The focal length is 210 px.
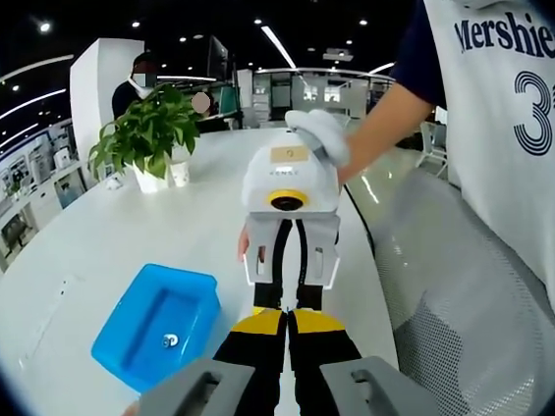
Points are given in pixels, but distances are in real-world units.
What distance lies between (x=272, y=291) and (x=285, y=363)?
98 millimetres

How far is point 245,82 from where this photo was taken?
5.154m

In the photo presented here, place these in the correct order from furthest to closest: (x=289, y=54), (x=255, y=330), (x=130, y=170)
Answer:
(x=289, y=54)
(x=130, y=170)
(x=255, y=330)

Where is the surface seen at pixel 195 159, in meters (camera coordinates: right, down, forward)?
(-0.392, -0.236, 0.926)

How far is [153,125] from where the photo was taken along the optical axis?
1.495ft

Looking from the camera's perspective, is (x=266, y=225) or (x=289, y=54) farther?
(x=289, y=54)

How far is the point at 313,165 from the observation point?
135mm

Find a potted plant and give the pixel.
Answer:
(149,131)

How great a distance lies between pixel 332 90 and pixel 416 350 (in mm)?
5948

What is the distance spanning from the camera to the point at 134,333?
0.627ft

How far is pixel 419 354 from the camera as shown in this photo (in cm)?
16.0

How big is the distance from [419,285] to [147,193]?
2.493ft

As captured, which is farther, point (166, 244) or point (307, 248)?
point (166, 244)

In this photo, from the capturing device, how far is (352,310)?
23.7cm

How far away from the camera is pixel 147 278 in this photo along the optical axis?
0.246 m

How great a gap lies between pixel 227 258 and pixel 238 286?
6.8cm

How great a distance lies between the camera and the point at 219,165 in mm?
805

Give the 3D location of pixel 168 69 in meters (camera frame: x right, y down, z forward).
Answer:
(-2.769, -3.537, 3.828)
